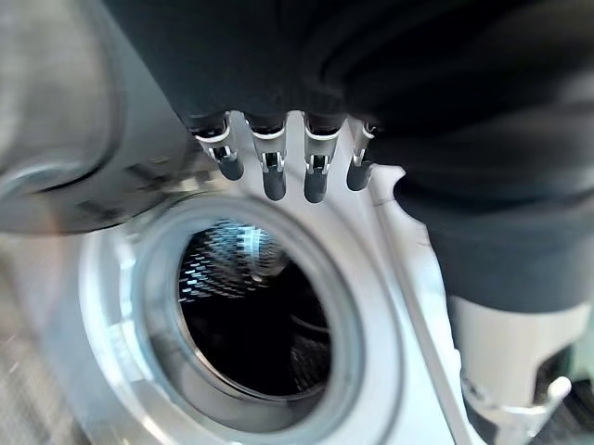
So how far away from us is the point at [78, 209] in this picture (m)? 0.274 m
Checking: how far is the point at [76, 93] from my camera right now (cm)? 18.3 cm
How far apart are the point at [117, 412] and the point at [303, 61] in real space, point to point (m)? 0.529 m
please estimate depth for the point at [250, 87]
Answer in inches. 2.8 in
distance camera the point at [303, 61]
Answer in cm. 6.0 cm
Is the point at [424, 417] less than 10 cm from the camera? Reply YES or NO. NO
